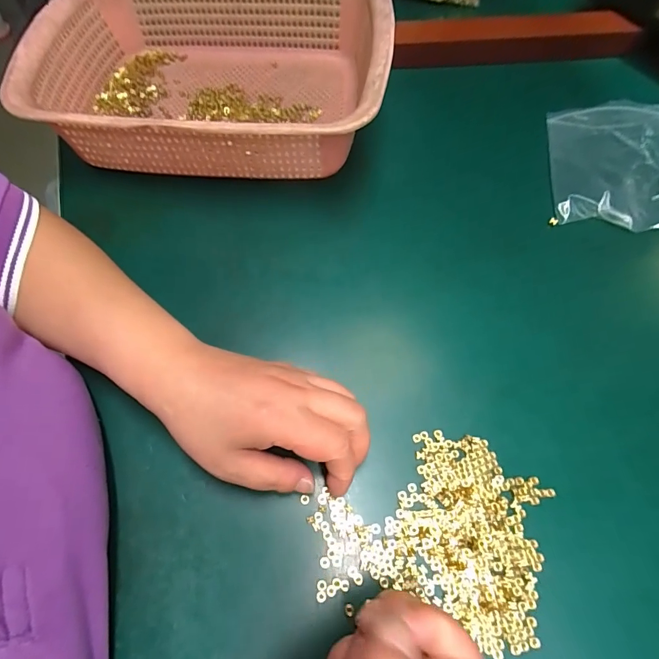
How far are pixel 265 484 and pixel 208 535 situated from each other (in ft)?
0.177

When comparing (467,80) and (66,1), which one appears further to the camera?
(467,80)

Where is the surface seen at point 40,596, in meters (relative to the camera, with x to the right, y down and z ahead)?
(-0.127, 0.117, 0.168)

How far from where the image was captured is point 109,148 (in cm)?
32.4

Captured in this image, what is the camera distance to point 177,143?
31.2 centimetres

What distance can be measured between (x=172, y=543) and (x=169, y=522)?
12 millimetres

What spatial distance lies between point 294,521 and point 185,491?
72 millimetres

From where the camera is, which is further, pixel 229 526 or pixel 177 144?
pixel 177 144

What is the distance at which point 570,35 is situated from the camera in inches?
17.71

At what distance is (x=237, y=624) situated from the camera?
0.223m

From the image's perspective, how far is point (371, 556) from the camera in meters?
0.240

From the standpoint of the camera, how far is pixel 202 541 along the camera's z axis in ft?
0.786

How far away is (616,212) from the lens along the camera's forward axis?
36.0 centimetres

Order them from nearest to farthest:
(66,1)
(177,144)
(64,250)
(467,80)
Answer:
(64,250)
(177,144)
(66,1)
(467,80)

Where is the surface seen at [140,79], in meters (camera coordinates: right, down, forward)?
(-0.196, -0.257, 0.408)

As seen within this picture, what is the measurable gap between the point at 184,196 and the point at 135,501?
0.258 m

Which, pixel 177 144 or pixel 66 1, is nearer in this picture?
pixel 177 144

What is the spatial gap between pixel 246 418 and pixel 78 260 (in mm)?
171

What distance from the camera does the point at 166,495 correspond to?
0.249 metres

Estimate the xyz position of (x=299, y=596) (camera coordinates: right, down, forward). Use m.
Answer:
(-0.018, 0.153, 0.229)

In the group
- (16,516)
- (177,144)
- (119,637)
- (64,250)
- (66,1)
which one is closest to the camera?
(16,516)

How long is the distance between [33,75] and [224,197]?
0.579 ft

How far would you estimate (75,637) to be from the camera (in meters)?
0.176
